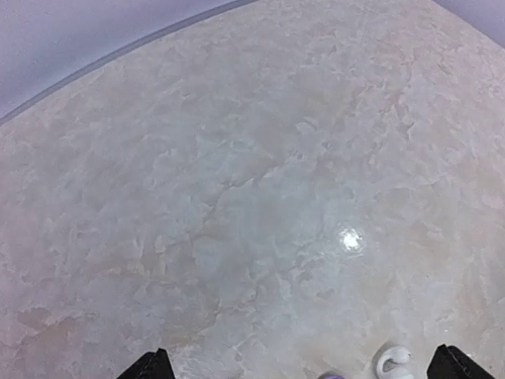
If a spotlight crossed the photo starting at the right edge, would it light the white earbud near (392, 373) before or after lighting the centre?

Before.

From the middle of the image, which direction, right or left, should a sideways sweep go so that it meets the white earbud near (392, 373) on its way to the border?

Right.

